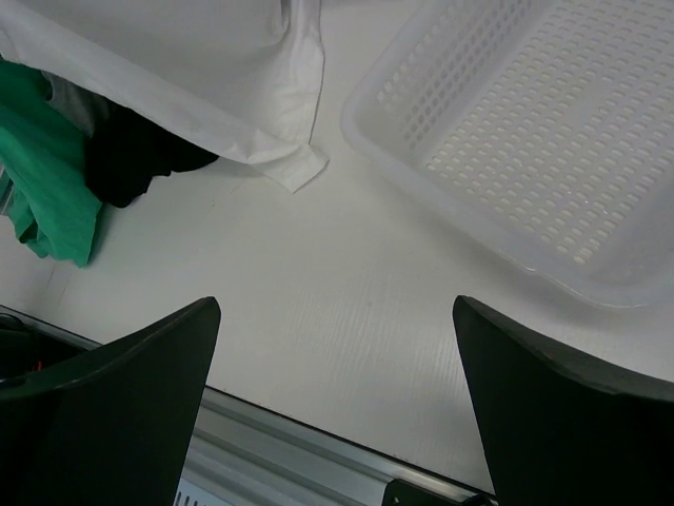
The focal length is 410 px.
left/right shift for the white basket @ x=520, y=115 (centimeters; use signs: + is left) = -17.5
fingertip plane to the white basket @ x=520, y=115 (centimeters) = 27.1
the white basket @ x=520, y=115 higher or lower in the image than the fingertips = higher
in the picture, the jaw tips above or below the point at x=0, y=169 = below
